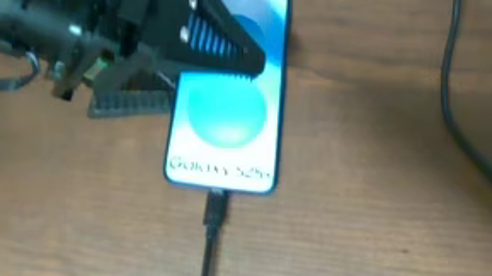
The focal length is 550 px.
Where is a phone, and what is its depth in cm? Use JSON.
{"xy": [227, 108], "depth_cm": 39.0}
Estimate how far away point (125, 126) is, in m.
0.410
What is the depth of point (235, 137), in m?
0.380
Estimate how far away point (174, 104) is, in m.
0.400
